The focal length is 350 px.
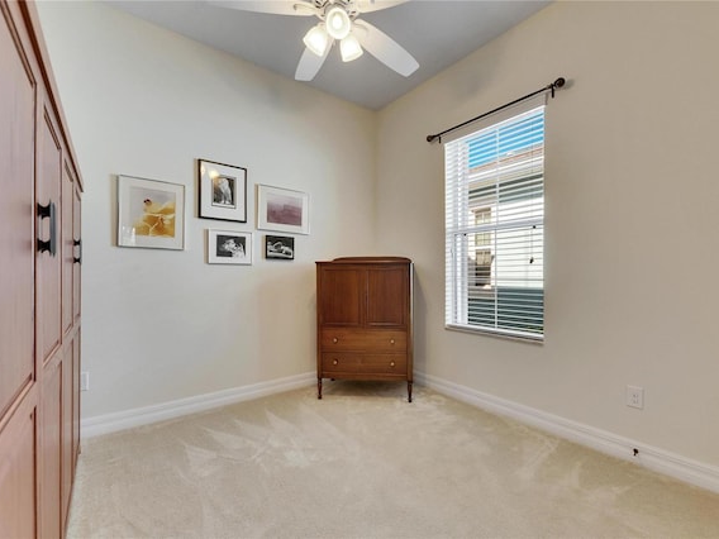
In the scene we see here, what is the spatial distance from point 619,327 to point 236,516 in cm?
218

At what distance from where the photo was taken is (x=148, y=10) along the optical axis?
94.3 inches

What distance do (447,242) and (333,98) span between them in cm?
180

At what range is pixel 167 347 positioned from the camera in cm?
257

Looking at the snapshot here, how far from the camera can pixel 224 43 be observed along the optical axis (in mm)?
2688

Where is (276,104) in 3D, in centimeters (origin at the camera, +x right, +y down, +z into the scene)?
(-71, -144, 306)

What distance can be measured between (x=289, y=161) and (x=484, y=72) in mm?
1750

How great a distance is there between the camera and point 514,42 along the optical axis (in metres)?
2.42

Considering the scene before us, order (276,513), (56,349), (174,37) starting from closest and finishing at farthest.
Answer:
(56,349)
(276,513)
(174,37)

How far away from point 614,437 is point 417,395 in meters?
1.39

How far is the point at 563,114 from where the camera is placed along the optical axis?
2162 mm

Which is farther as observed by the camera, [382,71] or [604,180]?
[382,71]

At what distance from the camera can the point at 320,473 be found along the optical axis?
1799 mm

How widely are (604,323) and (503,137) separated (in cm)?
148

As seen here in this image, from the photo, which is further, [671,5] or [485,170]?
[485,170]

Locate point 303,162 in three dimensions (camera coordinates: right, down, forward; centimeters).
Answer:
(-51, -98, 322)

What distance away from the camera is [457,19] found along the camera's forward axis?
235 cm

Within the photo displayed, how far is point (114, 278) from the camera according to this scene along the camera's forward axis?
2.37 m

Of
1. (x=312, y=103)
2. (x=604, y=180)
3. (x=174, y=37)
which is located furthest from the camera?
(x=312, y=103)

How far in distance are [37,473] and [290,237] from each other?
2378 millimetres

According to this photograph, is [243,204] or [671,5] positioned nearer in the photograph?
[671,5]

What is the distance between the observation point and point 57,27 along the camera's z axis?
223cm

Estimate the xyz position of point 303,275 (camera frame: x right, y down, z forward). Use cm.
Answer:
(-51, 5, 322)
